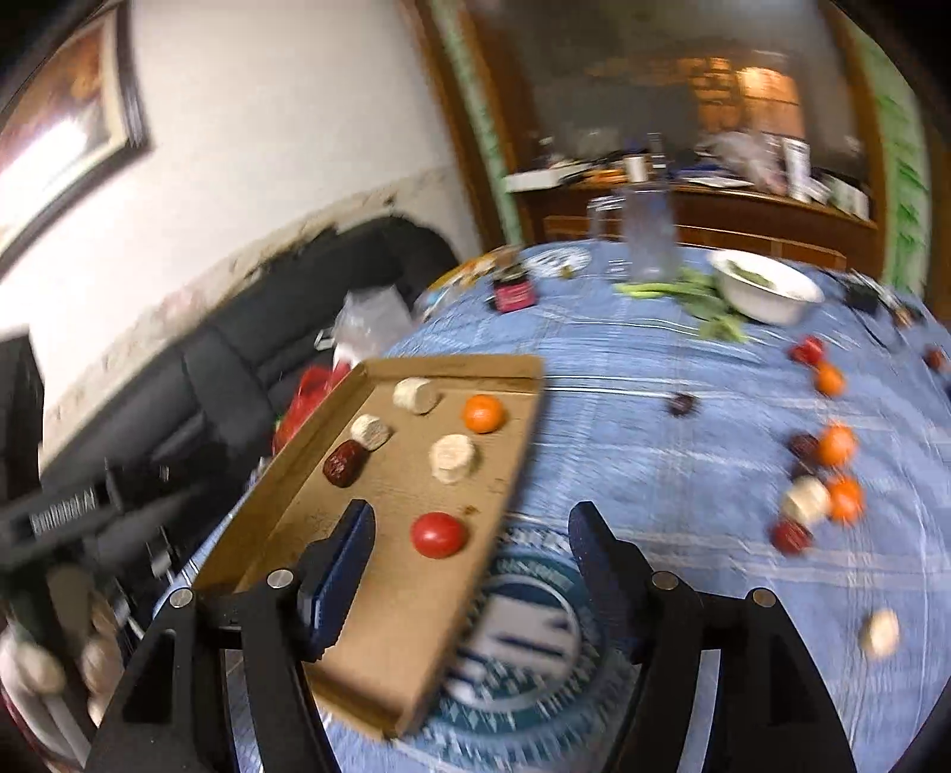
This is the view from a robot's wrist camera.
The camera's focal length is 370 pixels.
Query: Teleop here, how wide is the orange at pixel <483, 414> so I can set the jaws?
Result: 3.5 cm.
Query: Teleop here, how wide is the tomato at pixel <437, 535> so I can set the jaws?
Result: 3.6 cm.
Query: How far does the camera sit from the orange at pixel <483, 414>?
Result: 29.3 cm.
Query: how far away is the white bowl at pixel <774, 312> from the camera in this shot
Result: 28.8 cm.
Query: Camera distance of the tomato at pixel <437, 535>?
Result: 21.6 cm.
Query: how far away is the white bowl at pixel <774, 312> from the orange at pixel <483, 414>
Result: 34.5 cm.
